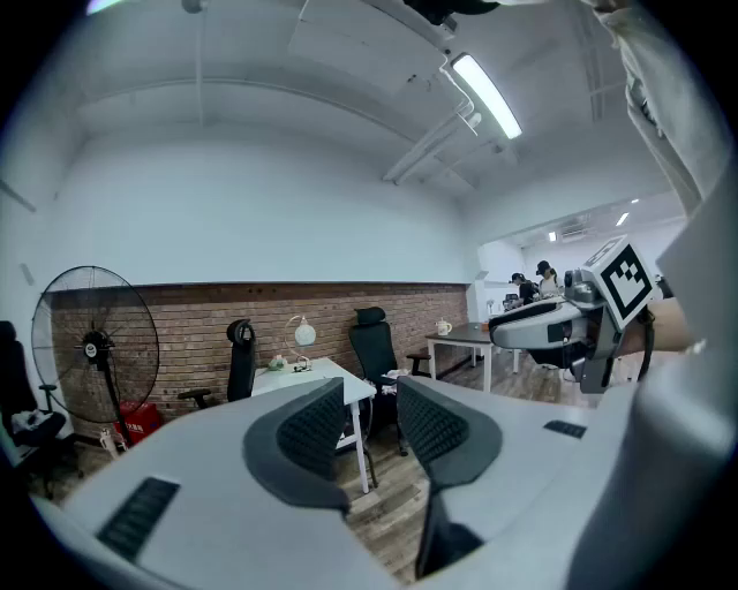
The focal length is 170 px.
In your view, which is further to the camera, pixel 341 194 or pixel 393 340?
pixel 393 340

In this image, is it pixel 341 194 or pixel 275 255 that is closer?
pixel 275 255

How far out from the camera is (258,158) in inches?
46.14

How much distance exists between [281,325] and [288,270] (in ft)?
1.509

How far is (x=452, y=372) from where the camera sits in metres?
2.495

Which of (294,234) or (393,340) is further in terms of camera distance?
(393,340)

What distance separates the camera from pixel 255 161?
1.155m

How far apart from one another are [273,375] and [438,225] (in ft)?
9.271

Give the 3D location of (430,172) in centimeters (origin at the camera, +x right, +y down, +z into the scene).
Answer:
(93.6, -192.0, 232.0)

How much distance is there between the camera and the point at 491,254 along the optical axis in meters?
3.652

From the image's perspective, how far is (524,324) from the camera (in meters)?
0.147

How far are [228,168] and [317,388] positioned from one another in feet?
6.141

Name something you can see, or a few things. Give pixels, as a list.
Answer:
- white table (308, 377)

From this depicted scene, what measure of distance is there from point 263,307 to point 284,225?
27.21 inches

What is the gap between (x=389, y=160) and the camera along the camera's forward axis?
6.768 ft

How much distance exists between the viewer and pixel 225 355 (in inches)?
41.66

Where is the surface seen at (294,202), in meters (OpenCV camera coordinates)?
(-0.669, -0.812, 1.352)

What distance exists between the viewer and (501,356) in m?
2.741
